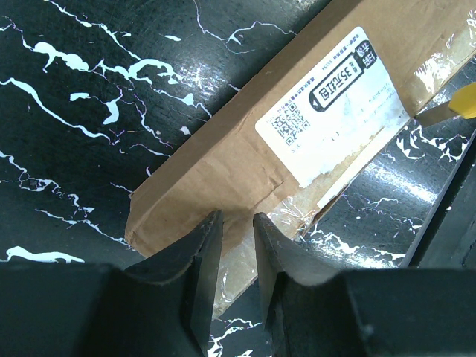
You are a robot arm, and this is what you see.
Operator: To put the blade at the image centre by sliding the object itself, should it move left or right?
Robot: Left
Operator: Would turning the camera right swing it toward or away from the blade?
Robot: Toward
